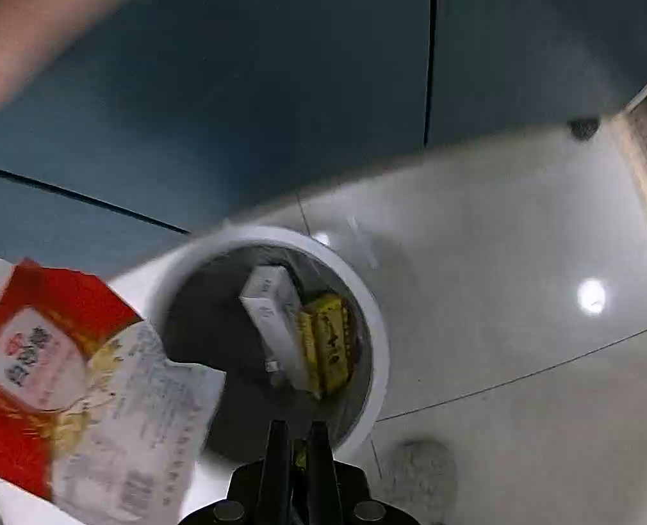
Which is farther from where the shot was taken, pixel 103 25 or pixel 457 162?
pixel 457 162

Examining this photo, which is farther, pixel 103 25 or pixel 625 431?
pixel 625 431

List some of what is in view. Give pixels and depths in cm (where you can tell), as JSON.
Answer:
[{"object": "yellow wrapper", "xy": [330, 339]}, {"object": "bin", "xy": [378, 346]}, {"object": "glossy white tiled floor", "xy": [525, 282], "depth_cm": 51.9}, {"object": "white carton", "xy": [275, 307]}]

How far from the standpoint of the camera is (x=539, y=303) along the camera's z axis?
51.1 centimetres

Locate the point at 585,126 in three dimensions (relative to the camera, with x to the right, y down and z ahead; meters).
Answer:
(0.428, -0.245, 0.525)

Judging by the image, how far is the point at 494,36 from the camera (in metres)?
0.270

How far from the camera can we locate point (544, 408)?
0.488 metres

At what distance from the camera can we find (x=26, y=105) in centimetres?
18.1

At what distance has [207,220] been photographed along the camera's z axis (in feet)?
1.790

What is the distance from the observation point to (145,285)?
610mm

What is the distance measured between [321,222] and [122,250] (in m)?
0.291

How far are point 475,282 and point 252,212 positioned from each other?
0.334 metres

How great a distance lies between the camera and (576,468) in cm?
46.2

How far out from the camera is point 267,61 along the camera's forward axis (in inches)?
9.95

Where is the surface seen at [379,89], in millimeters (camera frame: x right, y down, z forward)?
(51, -158, 332)

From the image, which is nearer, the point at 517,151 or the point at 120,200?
the point at 120,200

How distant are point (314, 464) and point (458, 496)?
531 mm

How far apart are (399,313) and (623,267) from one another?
0.379 metres
